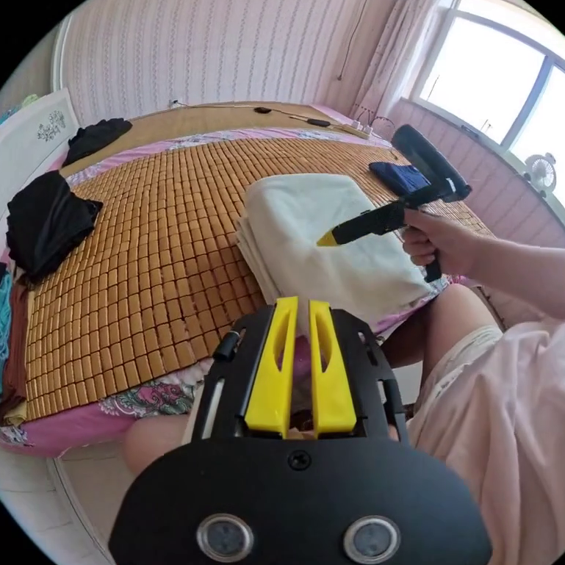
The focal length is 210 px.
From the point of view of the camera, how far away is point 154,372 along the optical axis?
0.299m

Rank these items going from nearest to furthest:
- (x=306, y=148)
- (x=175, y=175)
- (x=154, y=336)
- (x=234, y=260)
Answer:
(x=154, y=336) → (x=234, y=260) → (x=175, y=175) → (x=306, y=148)

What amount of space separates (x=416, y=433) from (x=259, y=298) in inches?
14.27

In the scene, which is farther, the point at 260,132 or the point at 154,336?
the point at 260,132

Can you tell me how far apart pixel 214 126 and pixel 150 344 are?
125.7cm

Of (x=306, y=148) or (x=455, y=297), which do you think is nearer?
(x=455, y=297)

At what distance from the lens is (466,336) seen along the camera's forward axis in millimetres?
326

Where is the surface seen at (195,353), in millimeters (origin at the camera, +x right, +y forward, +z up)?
(-152, 329, -119)

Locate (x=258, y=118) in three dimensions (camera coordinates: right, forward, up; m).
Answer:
(-0.195, 1.150, 1.103)

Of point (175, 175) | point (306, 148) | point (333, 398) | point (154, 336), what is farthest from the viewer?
point (306, 148)

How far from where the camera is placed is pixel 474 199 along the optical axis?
1.170 metres

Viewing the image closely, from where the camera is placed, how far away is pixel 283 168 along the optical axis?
0.734 meters

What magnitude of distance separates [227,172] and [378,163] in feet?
2.203

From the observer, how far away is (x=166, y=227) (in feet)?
1.614

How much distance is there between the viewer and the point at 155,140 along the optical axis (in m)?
0.864

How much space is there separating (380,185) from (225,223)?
680 mm

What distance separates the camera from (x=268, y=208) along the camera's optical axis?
0.353 m

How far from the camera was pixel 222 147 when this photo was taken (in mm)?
811

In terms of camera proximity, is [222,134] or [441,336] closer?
[441,336]

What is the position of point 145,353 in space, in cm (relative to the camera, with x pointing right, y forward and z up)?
(-25.0, 31.3, -12.1)

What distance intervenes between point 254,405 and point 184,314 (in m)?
0.352

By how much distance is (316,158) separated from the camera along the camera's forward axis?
32.95 inches

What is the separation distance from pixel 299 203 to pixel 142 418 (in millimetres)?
497
